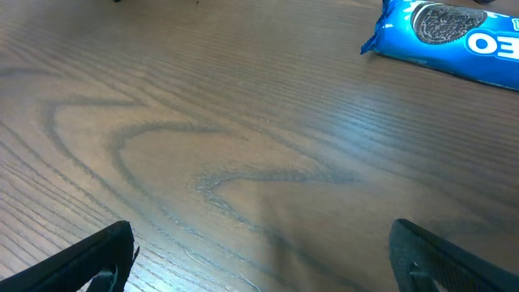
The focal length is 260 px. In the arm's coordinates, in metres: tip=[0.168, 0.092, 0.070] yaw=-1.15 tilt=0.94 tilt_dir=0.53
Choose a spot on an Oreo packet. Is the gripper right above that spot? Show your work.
Oreo packet: pixel (458, 40)
Going straight down, the gripper lands at: (276, 262)
Error right in the picture ≈ 0.137 m
Error up in the picture ≈ 0.140 m
Picture right, in the arm's axes = (cos(yaw), sin(yaw)) = (cos(-1.15), sin(-1.15)) = (0.408, -0.913)
Picture up, in the arm's axes = (-sin(yaw), cos(yaw)) = (0.913, 0.408)
Move = error right · picture right + error up · picture up = 0.137 · (0.408, -0.913) + 0.140 · (0.913, 0.408) = (0.184, -0.068) m
Target = tip + move = (0.168, 0.092) + (0.184, -0.068) = (0.352, 0.024) m
Length of the move = √(0.184² + (-0.068)²) = 0.196 m
Lined up (within 0.02 m)? 0.196 ≥ 0.02, so no
